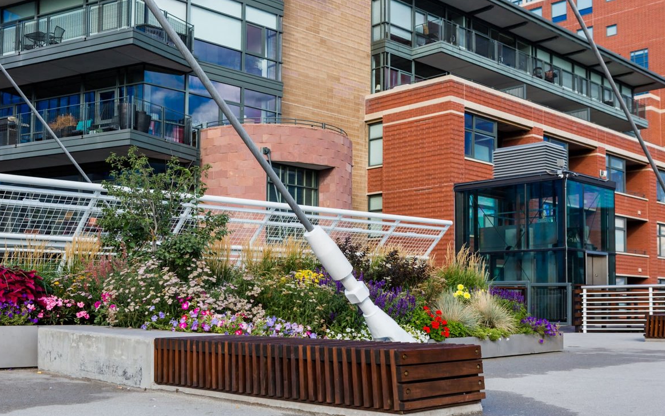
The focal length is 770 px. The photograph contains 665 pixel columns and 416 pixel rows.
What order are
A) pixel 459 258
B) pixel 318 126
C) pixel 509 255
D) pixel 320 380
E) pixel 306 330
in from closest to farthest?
pixel 320 380
pixel 306 330
pixel 459 258
pixel 509 255
pixel 318 126

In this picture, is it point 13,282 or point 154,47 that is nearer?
point 13,282

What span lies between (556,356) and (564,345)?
120 inches

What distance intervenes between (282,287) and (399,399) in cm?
601

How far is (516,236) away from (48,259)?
636 inches

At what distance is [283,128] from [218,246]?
1290 centimetres

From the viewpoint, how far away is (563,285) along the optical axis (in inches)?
850

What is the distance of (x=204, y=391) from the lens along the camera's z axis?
7841 mm

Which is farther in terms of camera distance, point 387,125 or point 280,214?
point 387,125

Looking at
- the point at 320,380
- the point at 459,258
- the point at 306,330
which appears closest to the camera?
the point at 320,380

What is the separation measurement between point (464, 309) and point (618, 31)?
183 feet

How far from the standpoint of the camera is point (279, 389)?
7.14 metres

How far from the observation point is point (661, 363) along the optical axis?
1227 cm

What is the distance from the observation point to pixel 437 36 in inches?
1384

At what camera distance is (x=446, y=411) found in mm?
6734

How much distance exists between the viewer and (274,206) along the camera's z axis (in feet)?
58.9

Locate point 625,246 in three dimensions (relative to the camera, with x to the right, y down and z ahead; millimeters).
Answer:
(14701, 1920, 39039)

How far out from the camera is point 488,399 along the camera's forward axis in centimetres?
803

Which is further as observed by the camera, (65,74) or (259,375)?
(65,74)

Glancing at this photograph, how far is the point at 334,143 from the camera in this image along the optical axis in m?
27.5

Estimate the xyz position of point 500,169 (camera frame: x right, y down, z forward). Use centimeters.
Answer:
(594, -135, 2745)

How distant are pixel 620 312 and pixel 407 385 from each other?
16.8 metres

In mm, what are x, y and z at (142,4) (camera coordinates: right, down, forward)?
(-6354, -6774, 25772)
